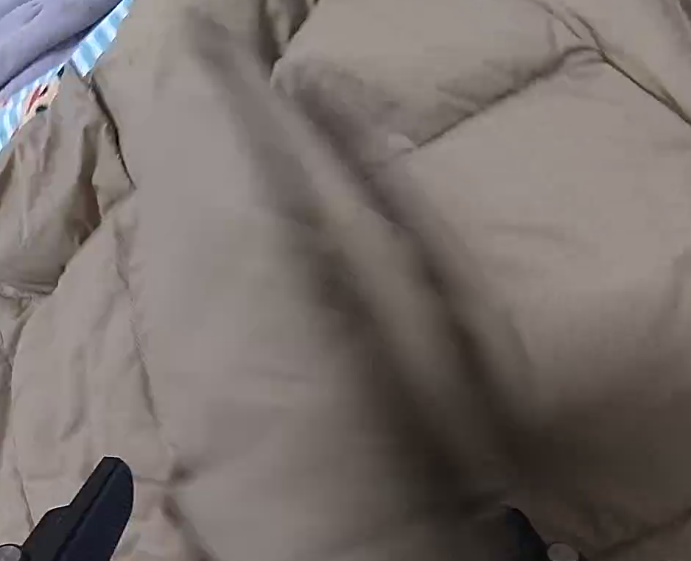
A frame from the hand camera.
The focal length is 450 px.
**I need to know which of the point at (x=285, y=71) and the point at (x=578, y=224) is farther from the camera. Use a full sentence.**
Of the point at (x=285, y=71) and the point at (x=578, y=224), the more distant from the viewpoint is the point at (x=285, y=71).

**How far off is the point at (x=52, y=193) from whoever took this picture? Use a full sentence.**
Relative to the camera, the point at (x=52, y=193) sits at a depth of 15.9 cm.

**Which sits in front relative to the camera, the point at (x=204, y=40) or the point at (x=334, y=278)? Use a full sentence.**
Of the point at (x=204, y=40) and the point at (x=334, y=278), the one in front from the camera's view is the point at (x=334, y=278).

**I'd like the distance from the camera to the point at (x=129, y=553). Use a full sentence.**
As far as I can tell, the point at (x=129, y=553) is 12.1 cm from the camera.

